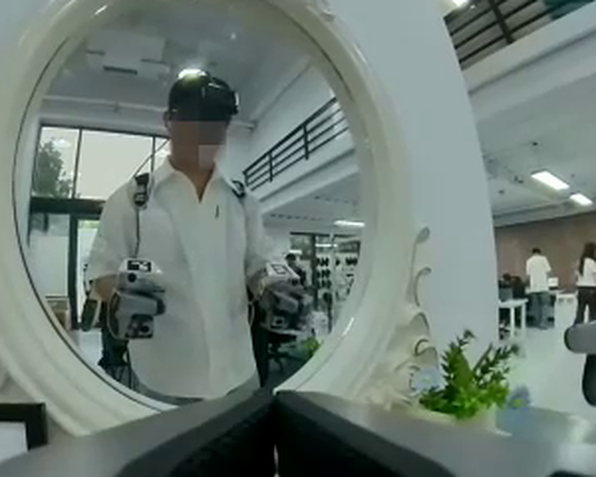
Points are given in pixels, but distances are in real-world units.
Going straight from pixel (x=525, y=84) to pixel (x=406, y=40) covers 2.393 m.
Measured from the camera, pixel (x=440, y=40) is 0.729 m away.
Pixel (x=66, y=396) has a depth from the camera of 0.195 m.
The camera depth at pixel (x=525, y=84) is 2.066 m.
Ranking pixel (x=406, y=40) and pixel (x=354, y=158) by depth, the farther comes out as pixel (x=406, y=40).
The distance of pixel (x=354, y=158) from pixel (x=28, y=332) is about 0.472 m.
